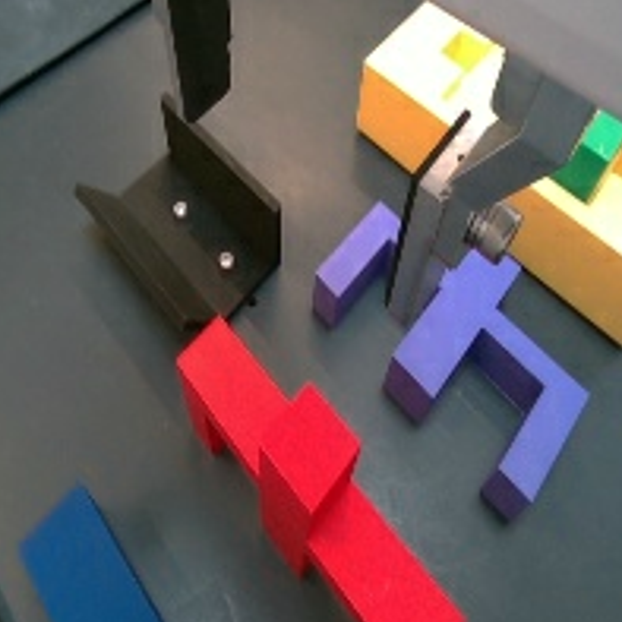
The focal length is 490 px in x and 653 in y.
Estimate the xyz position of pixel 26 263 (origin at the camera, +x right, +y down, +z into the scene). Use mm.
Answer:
(-210, -26, 345)

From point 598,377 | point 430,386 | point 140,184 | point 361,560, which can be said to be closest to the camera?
point 361,560

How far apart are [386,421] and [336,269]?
0.079 metres

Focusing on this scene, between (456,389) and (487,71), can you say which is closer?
(456,389)

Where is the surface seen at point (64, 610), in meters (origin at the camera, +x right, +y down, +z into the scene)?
(-0.116, 0.107, 0.226)

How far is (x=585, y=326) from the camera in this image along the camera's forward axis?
358 millimetres

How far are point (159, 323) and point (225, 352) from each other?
10.1 cm

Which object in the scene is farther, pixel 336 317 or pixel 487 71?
pixel 487 71

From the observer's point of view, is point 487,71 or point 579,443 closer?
point 579,443

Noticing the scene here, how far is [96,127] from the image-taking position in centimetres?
40.5

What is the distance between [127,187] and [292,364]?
0.574 feet

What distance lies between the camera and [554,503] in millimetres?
306

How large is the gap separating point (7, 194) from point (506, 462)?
38.3cm

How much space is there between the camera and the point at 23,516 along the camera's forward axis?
276mm

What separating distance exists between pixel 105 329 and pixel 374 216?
0.194m

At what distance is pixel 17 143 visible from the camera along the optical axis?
0.392 meters

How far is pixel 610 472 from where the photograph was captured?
317 millimetres

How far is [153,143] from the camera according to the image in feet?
1.318

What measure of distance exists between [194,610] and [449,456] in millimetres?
165

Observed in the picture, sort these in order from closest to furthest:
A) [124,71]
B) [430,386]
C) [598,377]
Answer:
[430,386]
[598,377]
[124,71]

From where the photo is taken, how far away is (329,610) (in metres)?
0.272

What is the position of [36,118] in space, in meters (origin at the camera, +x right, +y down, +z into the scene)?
(-0.240, -0.126, 0.405)

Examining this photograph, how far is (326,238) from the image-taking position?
374mm
